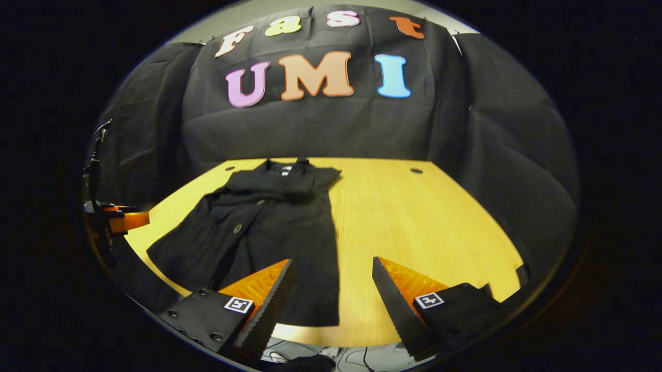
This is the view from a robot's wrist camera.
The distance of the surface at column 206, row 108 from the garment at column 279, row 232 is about 1007 mm.
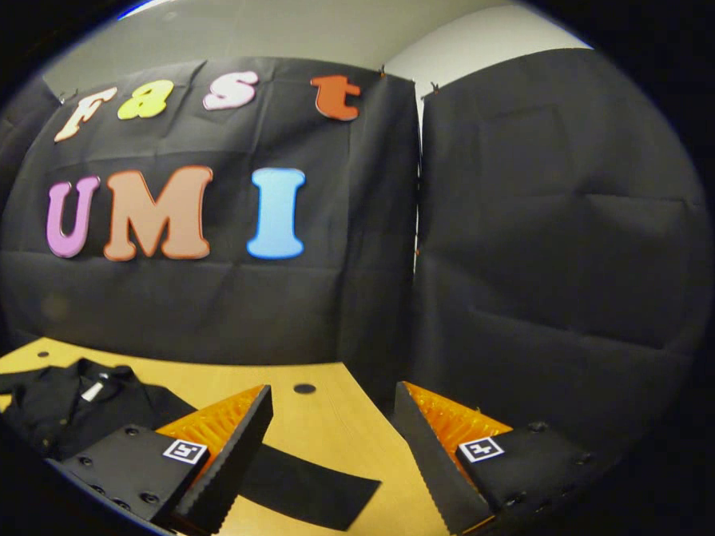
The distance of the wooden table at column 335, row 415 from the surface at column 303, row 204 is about 633 mm.
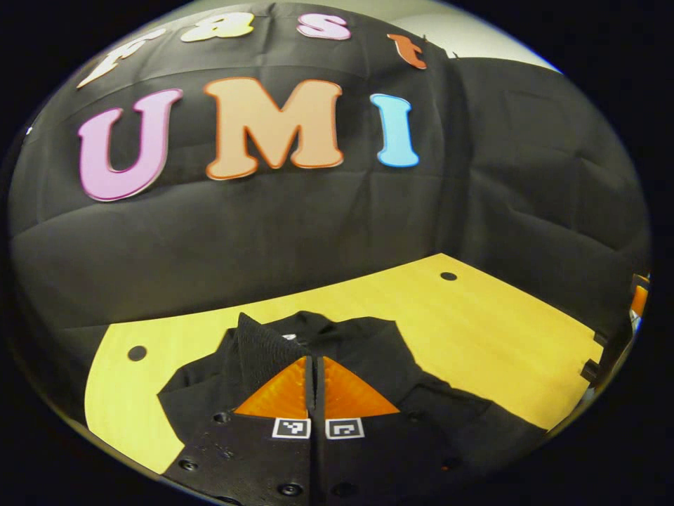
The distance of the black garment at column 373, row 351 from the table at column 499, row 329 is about 306 mm.
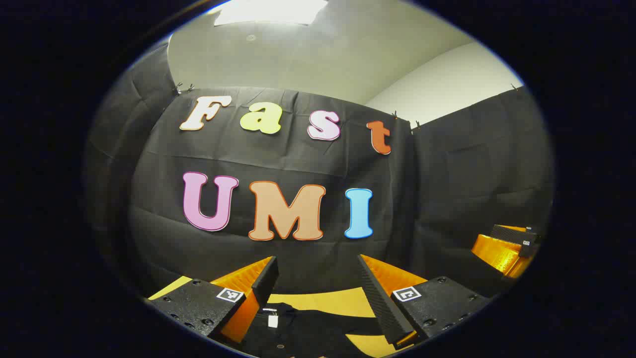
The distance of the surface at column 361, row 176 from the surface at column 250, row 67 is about 2051 mm.
